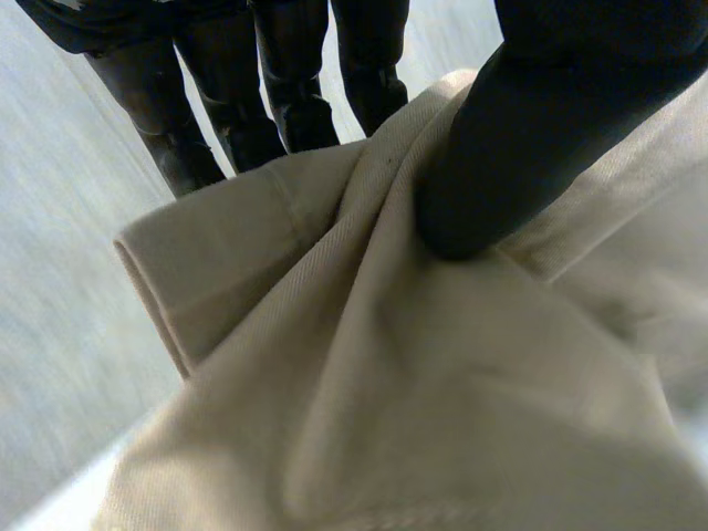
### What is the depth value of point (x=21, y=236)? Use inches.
21.4 inches.

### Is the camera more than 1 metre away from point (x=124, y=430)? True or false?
False.

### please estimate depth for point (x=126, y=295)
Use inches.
23.8 inches.

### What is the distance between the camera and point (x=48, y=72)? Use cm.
56.0 centimetres.

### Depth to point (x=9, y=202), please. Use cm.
53.7 centimetres.

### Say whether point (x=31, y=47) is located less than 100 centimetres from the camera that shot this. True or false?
True.

